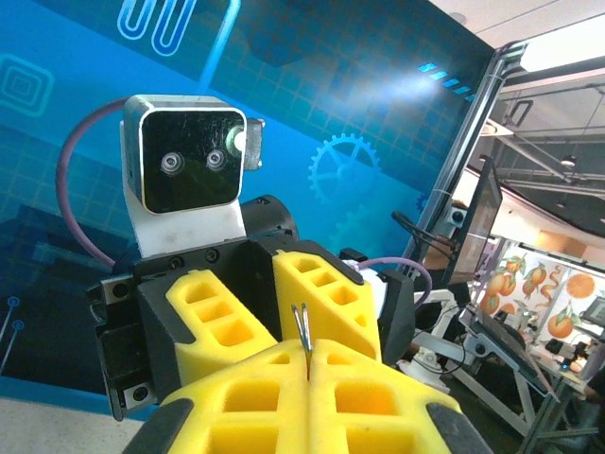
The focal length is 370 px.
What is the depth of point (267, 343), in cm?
10.7
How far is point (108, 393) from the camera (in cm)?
14.6
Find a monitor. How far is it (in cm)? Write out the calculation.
Pixel: (471, 236)
Edges: (455, 282), (494, 169)
Size in the image = sqrt((494 - 455)^2 + (282 - 169)^2) = 120 px
Actual size ≈ 21.6 cm
Depth = focal length * actual size / size in the image = 370 * 21.6 / 120 = 66.6 cm
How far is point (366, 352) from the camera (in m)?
0.115
